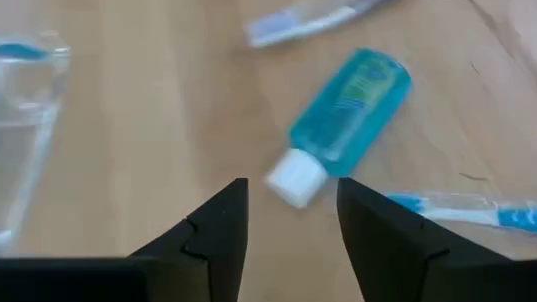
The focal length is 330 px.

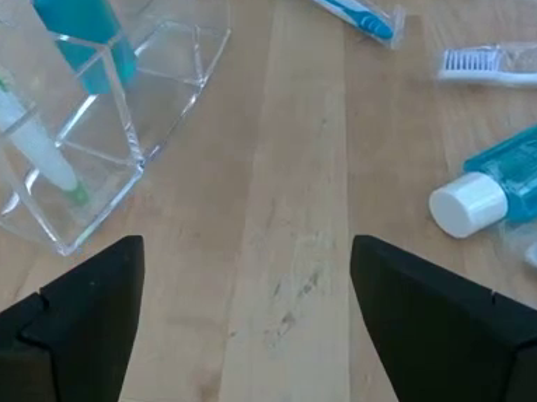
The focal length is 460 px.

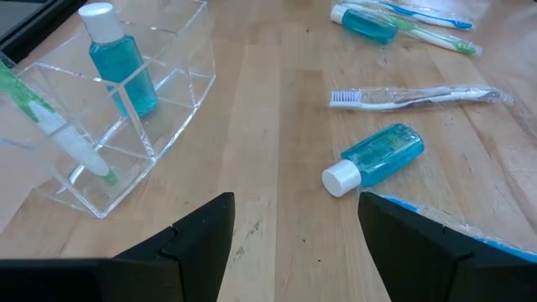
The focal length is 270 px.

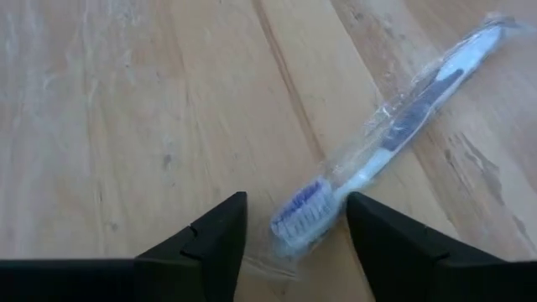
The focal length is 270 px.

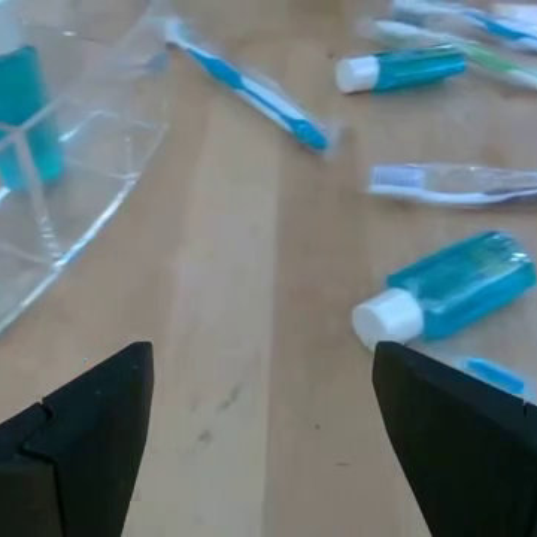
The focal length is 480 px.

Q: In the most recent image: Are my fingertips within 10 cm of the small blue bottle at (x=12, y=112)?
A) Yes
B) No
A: B
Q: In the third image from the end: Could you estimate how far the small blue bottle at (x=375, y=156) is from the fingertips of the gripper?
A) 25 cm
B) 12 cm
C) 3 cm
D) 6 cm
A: B
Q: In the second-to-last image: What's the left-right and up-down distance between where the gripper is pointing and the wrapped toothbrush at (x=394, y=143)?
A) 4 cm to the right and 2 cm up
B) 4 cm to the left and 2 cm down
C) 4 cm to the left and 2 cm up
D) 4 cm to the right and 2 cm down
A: A
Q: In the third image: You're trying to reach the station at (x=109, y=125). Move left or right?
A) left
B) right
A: A
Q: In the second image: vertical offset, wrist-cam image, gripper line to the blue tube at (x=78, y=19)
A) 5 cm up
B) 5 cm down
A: A
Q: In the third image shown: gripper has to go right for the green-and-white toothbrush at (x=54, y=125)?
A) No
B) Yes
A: A
